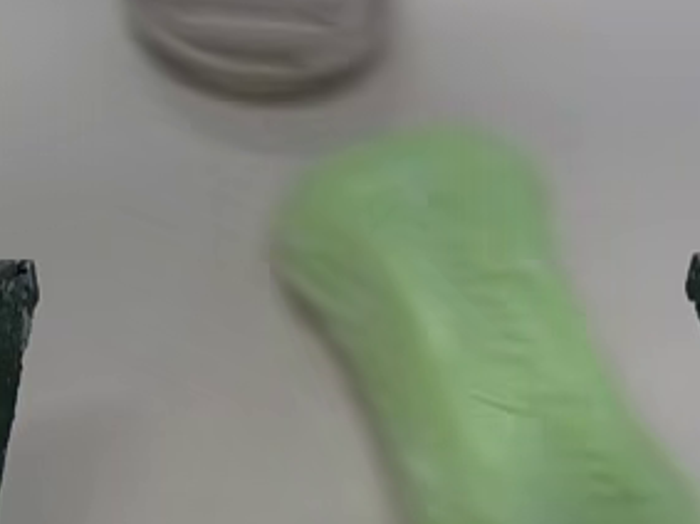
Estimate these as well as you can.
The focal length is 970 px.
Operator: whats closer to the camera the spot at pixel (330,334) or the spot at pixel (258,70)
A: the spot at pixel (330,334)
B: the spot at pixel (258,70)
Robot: A: the spot at pixel (330,334)
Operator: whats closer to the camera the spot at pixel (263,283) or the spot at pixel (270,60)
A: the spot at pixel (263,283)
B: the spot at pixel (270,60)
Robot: A: the spot at pixel (263,283)
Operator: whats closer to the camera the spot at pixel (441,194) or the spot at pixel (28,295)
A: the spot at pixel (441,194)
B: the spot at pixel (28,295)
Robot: B: the spot at pixel (28,295)
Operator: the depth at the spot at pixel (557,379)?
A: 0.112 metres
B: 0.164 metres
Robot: B: 0.164 metres
